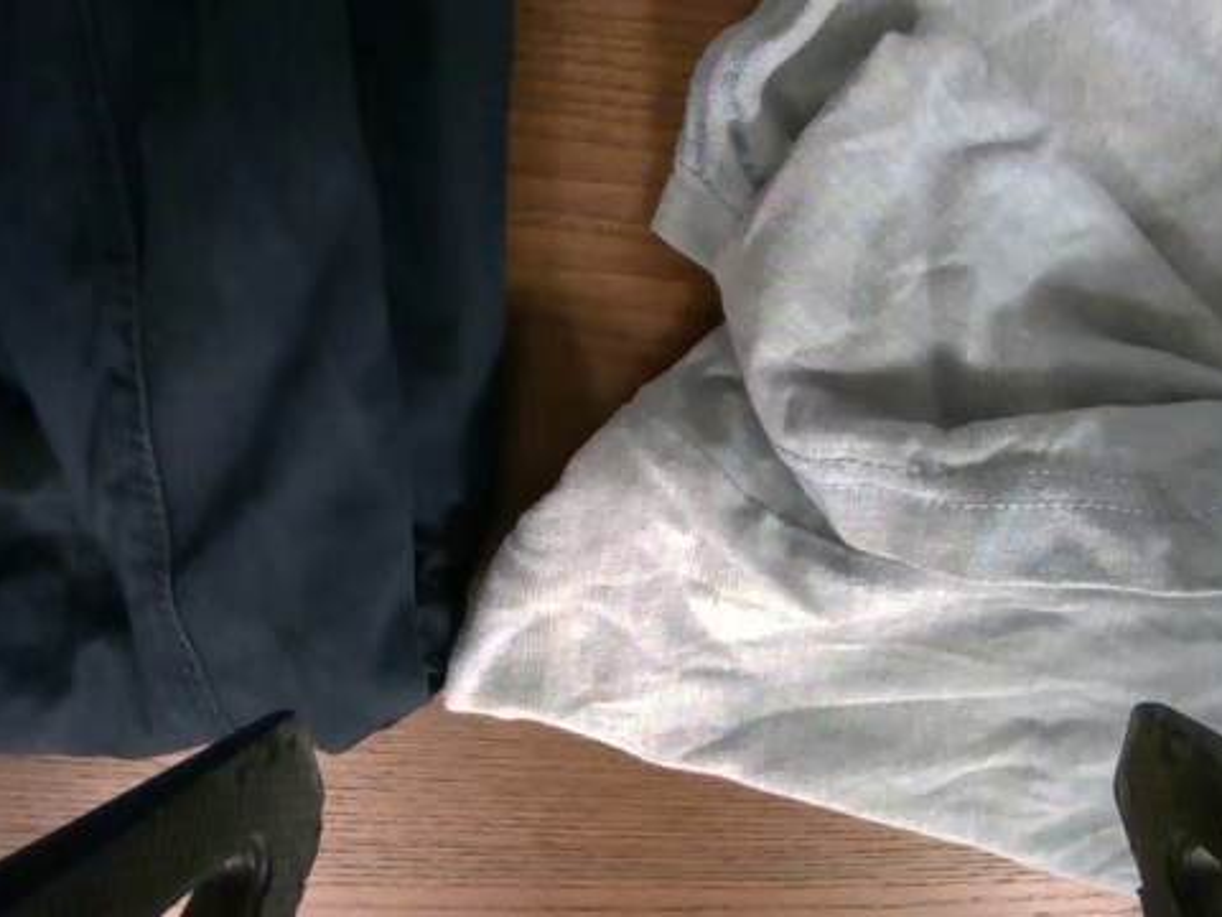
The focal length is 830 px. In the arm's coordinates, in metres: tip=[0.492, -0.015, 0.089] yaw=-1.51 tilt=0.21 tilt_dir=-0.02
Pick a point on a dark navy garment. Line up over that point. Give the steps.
Dark navy garment: pixel (204, 166)
Going straight down, the gripper lands at: (715, 552)
Offset right in the picture ~ -0.079 m
Offset up in the picture ~ 0.068 m
Picture right, in the arm's axes = (cos(yaw), sin(yaw)) = (cos(-1.51), sin(-1.51)) = (0.061, -0.998)
Picture up, in the arm's axes = (-sin(yaw), cos(yaw)) = (0.998, 0.061)
Move = offset right * picture right + offset up * picture up = -0.079 * (0.061, -0.998) + 0.068 * (0.998, 0.061) = (0.063, 0.083) m
New position = tip + move = (0.492, -0.015) + (0.063, 0.083) = (0.555, 0.068) m
Distance to move = sqrt(0.063**2 + 0.083**2) = 0.104 m
Already lined up (within 0.02 m)? 0.104 >= 0.02, so no
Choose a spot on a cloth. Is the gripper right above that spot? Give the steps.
Cloth: pixel (1083, 454)
Going straight down, the gripper lands at: (715, 552)
Offset right in the picture ~ 0.068 m
Offset up in the picture ~ 0.020 m
Picture right, in the arm's axes = (cos(yaw), sin(yaw)) = (cos(-1.51), sin(-1.51)) = (0.061, -0.998)
Picture up, in the arm's axes = (-sin(yaw), cos(yaw)) = (0.998, 0.061)
Move = offset right * picture right + offset up * picture up = 0.068 * (0.061, -0.998) + 0.020 * (0.998, 0.061) = (0.024, -0.067) m
New position = tip + move = (0.492, -0.015) + (0.024, -0.067) = (0.516, -0.082) m
Distance to move = sqrt(0.024**2 + (-0.067)**2) = 0.071 m
Lined up (within 0.02 m)? 0.071 >= 0.02, so no
